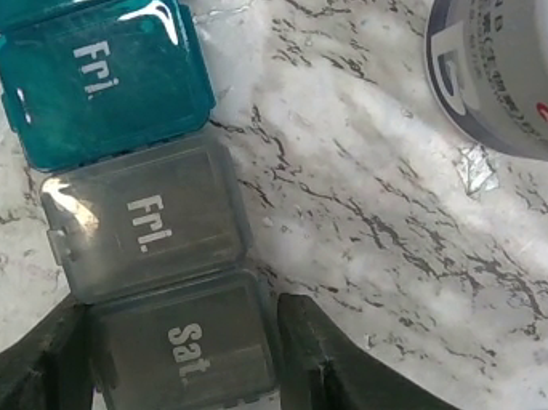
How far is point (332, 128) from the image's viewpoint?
14.7 cm

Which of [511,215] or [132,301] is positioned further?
[511,215]

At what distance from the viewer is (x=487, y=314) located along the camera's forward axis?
15.4 centimetres

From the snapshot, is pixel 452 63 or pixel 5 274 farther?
pixel 5 274

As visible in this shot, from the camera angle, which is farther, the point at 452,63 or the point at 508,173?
the point at 508,173

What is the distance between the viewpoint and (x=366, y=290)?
0.153 meters

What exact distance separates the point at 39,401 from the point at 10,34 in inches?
2.84

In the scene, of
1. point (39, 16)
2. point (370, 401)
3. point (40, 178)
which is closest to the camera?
point (370, 401)

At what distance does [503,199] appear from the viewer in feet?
0.493

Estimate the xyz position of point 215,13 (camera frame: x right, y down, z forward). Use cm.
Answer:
(-1.3, -4.3, 14.3)

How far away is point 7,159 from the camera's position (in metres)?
0.146

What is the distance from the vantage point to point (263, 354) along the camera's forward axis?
0.424ft

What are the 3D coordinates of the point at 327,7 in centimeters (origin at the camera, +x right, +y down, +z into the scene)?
(1.2, -4.4, 14.4)

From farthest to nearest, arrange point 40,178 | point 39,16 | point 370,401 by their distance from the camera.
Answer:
point 40,178 > point 39,16 > point 370,401

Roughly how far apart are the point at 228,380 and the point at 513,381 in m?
0.073

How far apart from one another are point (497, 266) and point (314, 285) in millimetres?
43

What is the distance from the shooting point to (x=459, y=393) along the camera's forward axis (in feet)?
0.513

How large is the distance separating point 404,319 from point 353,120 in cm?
4.9

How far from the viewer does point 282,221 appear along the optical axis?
0.492ft

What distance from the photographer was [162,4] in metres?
0.121

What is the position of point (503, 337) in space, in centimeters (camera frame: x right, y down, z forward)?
(5.5, 3.2, 15.5)

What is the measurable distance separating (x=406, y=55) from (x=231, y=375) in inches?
3.16

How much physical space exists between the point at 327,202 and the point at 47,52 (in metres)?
0.070
